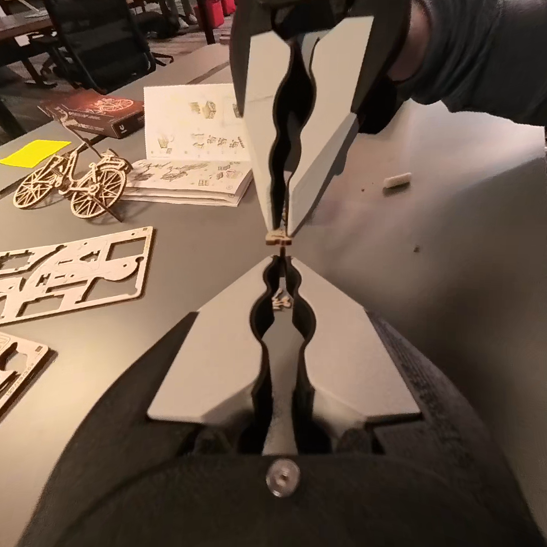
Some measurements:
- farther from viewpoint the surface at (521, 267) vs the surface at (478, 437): the surface at (521, 267)
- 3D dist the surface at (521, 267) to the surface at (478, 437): 0.21 metres
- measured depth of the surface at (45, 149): 0.47 metres
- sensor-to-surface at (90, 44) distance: 1.73 metres
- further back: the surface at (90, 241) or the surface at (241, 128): the surface at (241, 128)
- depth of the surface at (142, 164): 0.37 metres
